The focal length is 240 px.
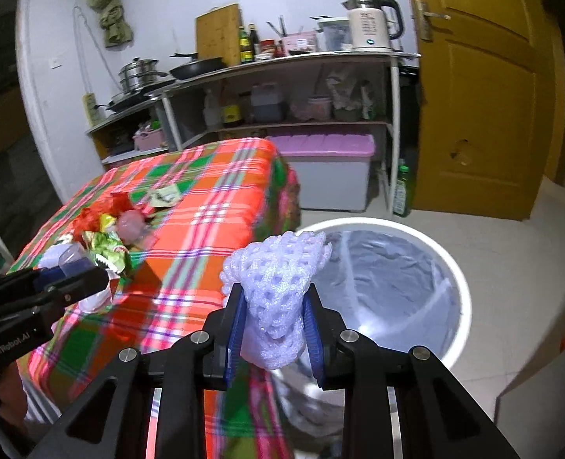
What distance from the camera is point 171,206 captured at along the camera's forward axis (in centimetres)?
33.6

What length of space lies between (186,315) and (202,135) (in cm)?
127.8

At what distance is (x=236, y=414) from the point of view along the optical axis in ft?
0.49

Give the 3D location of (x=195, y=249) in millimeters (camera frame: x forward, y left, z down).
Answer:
(250, 95, 22)

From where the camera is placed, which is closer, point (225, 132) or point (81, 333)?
point (81, 333)

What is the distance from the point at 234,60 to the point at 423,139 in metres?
1.03

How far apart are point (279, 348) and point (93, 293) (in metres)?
0.13

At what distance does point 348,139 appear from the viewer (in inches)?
40.09

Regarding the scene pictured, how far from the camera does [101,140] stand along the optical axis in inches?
47.13

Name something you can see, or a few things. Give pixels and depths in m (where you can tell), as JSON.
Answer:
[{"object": "purple-lidded box", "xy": [332, 172], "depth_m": 1.004}, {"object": "white foam fruit net", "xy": [277, 289]}, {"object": "metal shelf", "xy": [285, 62], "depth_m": 0.763}, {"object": "white trash bin", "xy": [457, 278], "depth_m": 0.213}, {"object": "yellow door", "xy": [484, 86]}]

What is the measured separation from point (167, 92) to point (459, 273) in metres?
1.25

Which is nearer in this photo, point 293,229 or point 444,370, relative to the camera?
point 444,370

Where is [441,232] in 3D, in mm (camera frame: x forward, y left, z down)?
(923, -722, 13)

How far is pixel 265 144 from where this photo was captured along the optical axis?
19.76 inches

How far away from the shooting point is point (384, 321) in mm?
356

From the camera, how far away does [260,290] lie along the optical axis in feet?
0.33

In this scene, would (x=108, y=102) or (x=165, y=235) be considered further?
(x=108, y=102)

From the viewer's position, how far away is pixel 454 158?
0.85m
